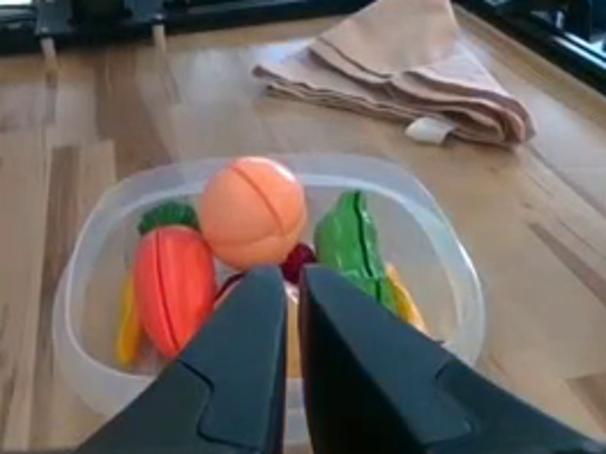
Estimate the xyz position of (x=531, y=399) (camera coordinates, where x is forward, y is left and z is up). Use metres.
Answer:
(0.336, -0.095, -0.073)

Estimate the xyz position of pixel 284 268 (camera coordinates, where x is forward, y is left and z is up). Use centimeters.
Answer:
(36.7, 1.0, -2.0)

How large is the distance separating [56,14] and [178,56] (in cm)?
14.8

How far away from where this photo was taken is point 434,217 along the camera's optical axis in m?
0.370

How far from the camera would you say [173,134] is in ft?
1.856

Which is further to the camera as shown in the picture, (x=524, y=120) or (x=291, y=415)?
(x=524, y=120)

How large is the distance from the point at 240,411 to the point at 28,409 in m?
0.294

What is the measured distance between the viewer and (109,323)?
14.12 inches

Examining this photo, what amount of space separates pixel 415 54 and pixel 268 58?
13.9 cm

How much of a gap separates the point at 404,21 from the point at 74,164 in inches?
13.69

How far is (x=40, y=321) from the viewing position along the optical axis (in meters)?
0.378

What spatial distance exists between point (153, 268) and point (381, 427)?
0.291 meters

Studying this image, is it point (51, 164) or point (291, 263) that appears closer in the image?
point (291, 263)

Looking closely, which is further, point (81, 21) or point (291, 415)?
point (81, 21)

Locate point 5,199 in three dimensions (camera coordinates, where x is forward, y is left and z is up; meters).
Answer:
(0.485, 0.201, 0.018)

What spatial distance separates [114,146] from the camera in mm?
551

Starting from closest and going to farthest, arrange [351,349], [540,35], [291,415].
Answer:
1. [351,349]
2. [291,415]
3. [540,35]

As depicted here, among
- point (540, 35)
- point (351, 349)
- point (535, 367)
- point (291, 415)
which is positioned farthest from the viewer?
point (540, 35)

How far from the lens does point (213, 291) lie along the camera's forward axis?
35.6 cm

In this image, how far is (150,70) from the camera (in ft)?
2.238

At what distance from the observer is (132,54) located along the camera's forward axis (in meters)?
0.720

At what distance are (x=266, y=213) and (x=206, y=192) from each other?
0.034m

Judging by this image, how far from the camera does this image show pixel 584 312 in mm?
385
